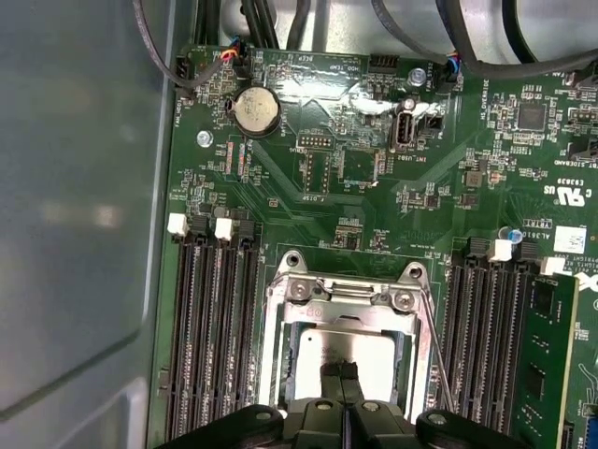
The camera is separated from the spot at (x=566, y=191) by 16.2 centimeters.
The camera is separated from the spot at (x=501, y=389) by 16.2 centimeters.
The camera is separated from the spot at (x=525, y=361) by 15.6 centimeters.
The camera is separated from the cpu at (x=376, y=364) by 16.1 centimeters.
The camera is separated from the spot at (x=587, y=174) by 16.1 centimeters.
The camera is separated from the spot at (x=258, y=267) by 17.1 centimeters.
